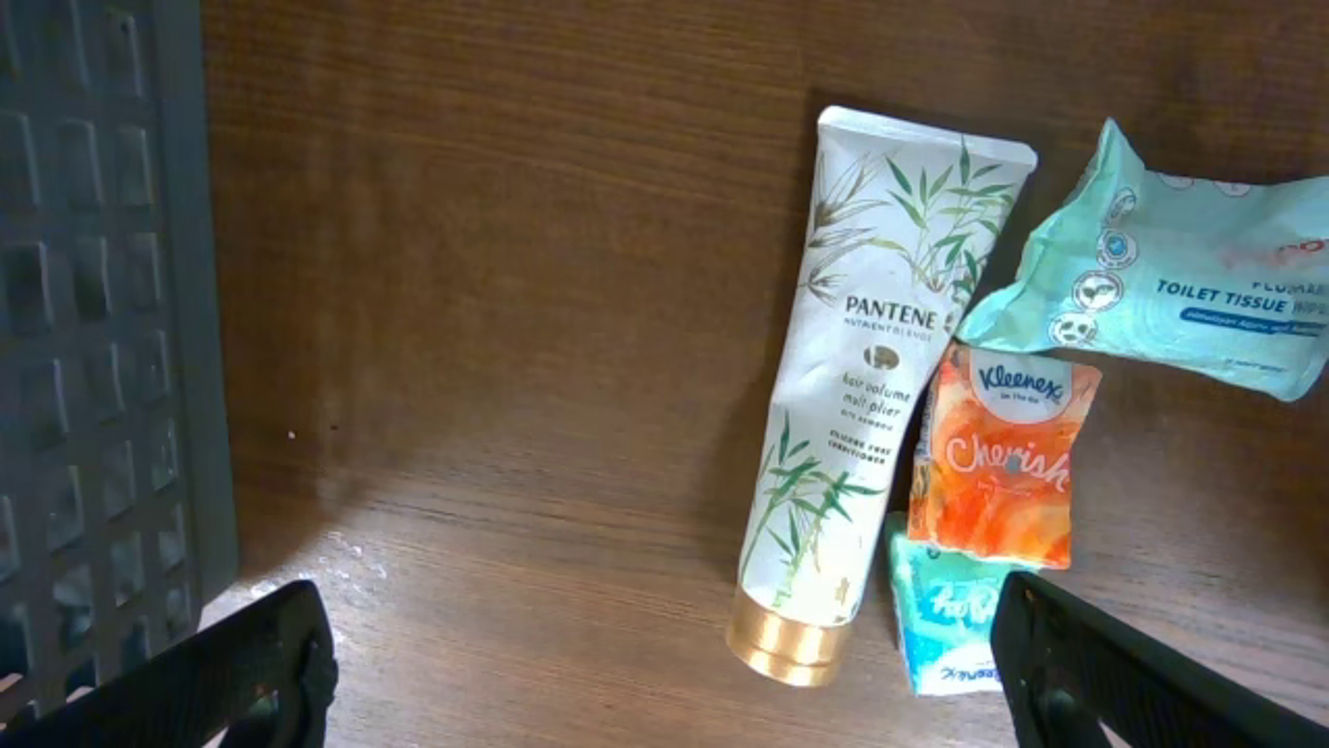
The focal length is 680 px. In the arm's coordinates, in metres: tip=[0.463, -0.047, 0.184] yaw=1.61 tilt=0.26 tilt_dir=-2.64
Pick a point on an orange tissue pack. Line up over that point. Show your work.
Orange tissue pack: at (1008, 402)
Going straight down, the gripper lands at: (719, 357)
Gap right in the image ≈ 0.104 m
Gap up in the image ≈ -0.006 m
Image right, in the arm's axes = (cos(yaw), sin(yaw)) = (cos(1.61), sin(1.61)) = (-0.039, 0.999)
Image up, in the arm's axes = (-sin(yaw), cos(yaw)) = (-0.999, -0.039)
Move = gap right · image right + gap up · image up = 0.104 · (-0.039, 0.999) + (-0.006) · (-0.999, -0.039) = (0.002, 0.104) m
New position = tip + move = (0.463, -0.047) + (0.002, 0.104) = (0.465, 0.057) m
Length of the move = √(0.002² + 0.104²) = 0.104 m
Already lined up (within 0.02 m)? 0.104 ≥ 0.02, so no
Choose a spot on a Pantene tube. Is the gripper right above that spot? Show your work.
Pantene tube: at (916, 188)
Going straight down, the gripper lands at: (719, 357)
Gap right in the image ≈ 0.068 m
Gap up in the image ≈ 0.067 m
Image right, in the arm's axes = (cos(yaw), sin(yaw)) = (cos(1.61), sin(1.61)) = (-0.039, 0.999)
Image up, in the arm's axes = (-sin(yaw), cos(yaw)) = (-0.999, -0.039)
Move = gap right · image right + gap up · image up = 0.068 · (-0.039, 0.999) + 0.067 · (-0.999, -0.039) = (-0.070, 0.065) m
New position = tip + move = (0.463, -0.047) + (-0.070, 0.065) = (0.393, 0.018) m
Length of the move = √((-0.070)² + 0.065²) = 0.096 m
Lined up (within 0.02 m)? 0.096 ≥ 0.02, so no
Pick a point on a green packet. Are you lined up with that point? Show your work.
Green packet: at (1174, 266)
Going straight down, the gripper lands at: (719, 357)
Gap right in the image ≈ 0.144 m
Gap up in the image ≈ 0.043 m
Image right, in the arm's axes = (cos(yaw), sin(yaw)) = (cos(1.61), sin(1.61)) = (-0.039, 0.999)
Image up, in the arm's axes = (-sin(yaw), cos(yaw)) = (-0.999, -0.039)
Move = gap right · image right + gap up · image up = 0.144 · (-0.039, 0.999) + 0.043 · (-0.999, -0.039) = (-0.049, 0.142) m
New position = tip + move = (0.463, -0.047) + (-0.049, 0.142) = (0.414, 0.095) m
Length of the move = √((-0.049)² + 0.142²) = 0.150 m
Lined up (within 0.02 m)? 0.150 ≥ 0.02, so no
